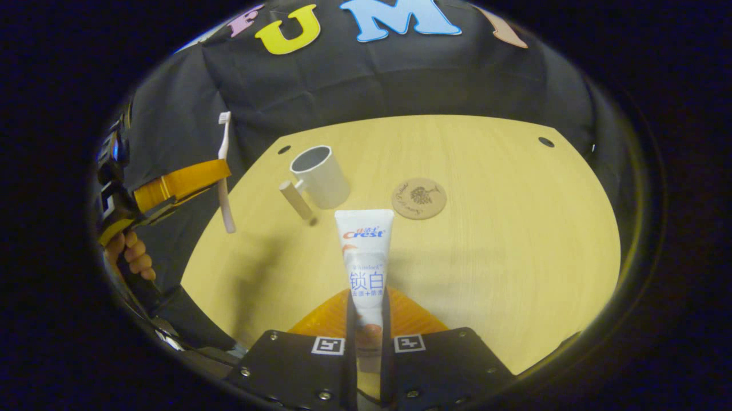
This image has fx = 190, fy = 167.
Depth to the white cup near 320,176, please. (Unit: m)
0.267

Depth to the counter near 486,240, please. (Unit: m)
0.219

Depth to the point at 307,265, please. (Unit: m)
0.270

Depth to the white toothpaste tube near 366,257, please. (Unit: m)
0.123

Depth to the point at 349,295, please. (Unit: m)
0.135

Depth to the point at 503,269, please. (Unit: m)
0.186

